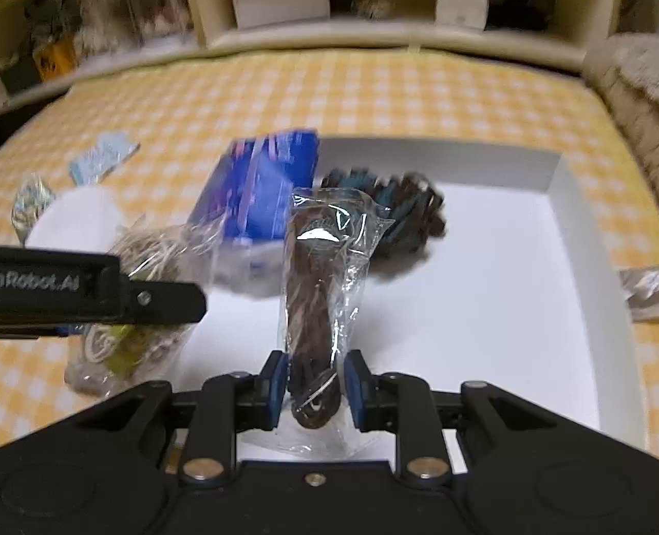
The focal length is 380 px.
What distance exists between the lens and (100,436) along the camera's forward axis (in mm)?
57

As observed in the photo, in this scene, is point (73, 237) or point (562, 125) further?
point (562, 125)

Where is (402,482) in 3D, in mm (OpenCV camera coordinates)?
(12, 34, 54)

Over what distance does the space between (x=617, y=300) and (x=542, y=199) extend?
0.15 metres

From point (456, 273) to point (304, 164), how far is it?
5.79 inches

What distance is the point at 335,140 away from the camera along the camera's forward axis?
334 mm

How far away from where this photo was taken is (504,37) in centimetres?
53.2

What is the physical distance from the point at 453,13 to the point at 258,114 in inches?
15.88

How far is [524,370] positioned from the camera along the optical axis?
236 millimetres

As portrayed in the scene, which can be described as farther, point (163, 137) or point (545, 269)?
point (163, 137)

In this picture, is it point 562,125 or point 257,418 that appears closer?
point 257,418

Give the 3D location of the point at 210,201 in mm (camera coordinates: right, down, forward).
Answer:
(-98, -54, 300)

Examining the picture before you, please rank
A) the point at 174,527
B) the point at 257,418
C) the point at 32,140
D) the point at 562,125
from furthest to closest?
1. the point at 32,140
2. the point at 562,125
3. the point at 257,418
4. the point at 174,527

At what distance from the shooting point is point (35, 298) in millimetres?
85

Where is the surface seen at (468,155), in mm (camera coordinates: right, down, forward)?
(128, -103, 325)

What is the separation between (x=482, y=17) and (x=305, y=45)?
314 millimetres

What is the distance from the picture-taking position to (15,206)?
307 millimetres

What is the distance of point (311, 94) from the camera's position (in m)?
0.47

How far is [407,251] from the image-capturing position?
0.990ft

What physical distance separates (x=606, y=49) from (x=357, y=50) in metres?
0.40

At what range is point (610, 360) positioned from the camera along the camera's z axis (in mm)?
205

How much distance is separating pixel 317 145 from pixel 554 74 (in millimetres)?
466

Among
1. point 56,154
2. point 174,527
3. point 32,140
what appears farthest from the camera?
point 32,140
